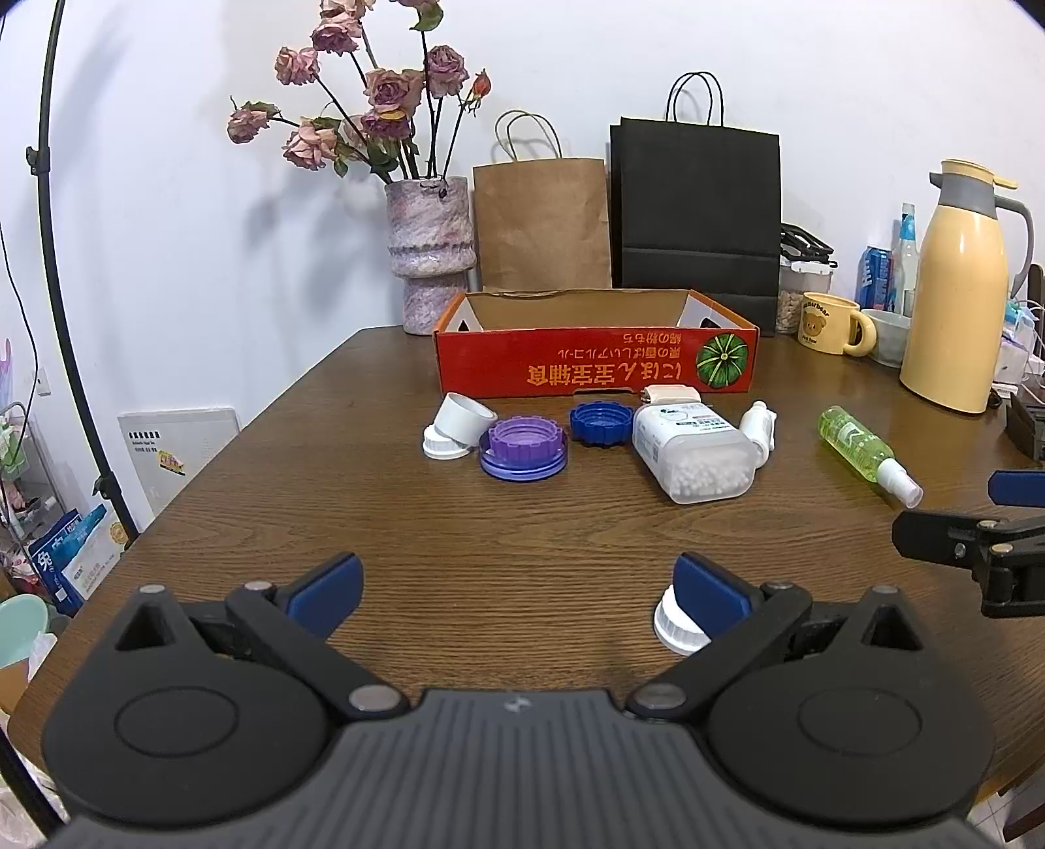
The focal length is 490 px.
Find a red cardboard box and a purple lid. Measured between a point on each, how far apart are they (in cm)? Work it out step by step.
Red cardboard box: at (594, 373), depth ≈ 46.8 cm
Purple lid: at (522, 448), depth ≈ 34.3 cm
Gap across the image ≈ 9.9 cm
Depth gap = 46.8 − 34.3 = 12.5 cm
Total distance = √(gap across the image² + depth gap²) = √(9.9² + 12.5²) = 15.9 cm
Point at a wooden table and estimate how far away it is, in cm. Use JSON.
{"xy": [326, 497], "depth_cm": 33.2}
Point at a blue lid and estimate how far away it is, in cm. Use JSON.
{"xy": [600, 423], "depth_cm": 39.3}
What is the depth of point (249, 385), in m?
0.90
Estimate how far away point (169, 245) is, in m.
0.76
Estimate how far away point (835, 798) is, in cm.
3.4
